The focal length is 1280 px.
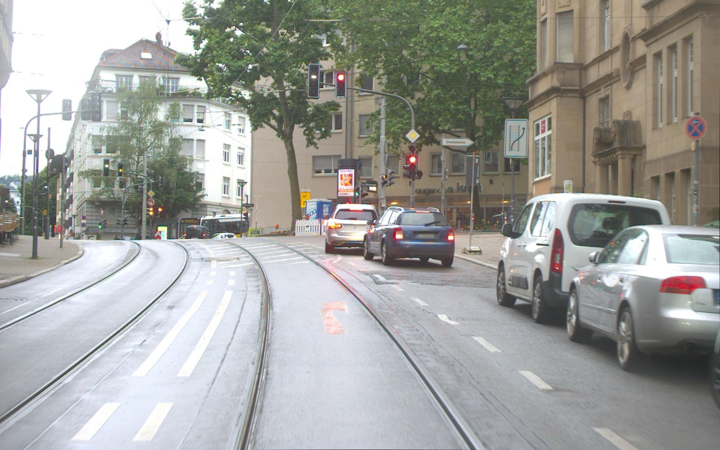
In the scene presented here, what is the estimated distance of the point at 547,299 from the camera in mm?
17378

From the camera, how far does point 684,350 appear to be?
11.6m

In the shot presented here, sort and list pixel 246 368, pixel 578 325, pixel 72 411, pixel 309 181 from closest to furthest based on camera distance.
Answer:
1. pixel 72 411
2. pixel 246 368
3. pixel 578 325
4. pixel 309 181

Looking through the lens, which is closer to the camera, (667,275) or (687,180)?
(667,275)

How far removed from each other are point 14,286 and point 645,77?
22147 millimetres

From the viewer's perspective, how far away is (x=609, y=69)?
4179 centimetres

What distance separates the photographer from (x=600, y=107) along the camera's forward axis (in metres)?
42.8

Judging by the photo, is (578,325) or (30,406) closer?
(30,406)

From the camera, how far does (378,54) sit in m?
73.7

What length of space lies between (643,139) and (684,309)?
86.2 ft

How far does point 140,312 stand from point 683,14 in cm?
1886

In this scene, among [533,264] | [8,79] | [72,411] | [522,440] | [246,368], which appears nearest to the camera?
[522,440]

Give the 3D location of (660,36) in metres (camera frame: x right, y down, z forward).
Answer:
(7.85, -4.72, 33.27)

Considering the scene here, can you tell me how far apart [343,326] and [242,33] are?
64493 millimetres

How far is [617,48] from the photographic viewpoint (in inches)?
1641

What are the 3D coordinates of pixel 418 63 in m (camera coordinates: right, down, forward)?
(3.64, -9.36, 77.18)

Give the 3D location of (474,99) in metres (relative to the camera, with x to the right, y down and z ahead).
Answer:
(6.26, -6.46, 68.90)

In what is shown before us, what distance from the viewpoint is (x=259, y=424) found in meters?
8.88

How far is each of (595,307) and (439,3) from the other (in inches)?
2412

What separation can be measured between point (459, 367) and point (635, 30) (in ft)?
94.6

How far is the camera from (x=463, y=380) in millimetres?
10942

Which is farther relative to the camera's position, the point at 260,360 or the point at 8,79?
the point at 8,79

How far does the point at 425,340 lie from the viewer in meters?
14.0
